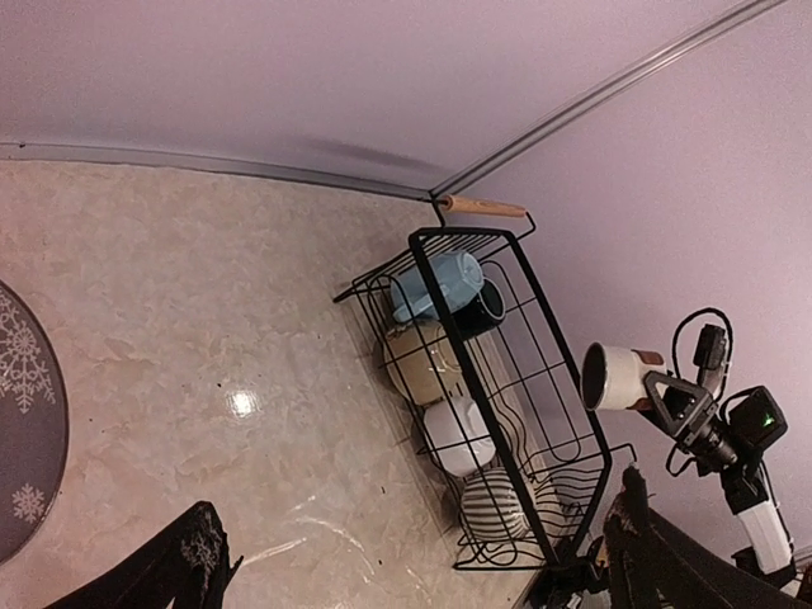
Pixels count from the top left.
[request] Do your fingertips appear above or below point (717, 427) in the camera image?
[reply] Below.
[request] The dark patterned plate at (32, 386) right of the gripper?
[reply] No.
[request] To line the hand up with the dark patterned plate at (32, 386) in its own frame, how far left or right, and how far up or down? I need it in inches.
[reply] 10.1 in to the left and 2.5 in down.
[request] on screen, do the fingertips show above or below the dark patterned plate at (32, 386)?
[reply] Below.
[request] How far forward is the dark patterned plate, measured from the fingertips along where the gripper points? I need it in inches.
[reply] 4.7 in.
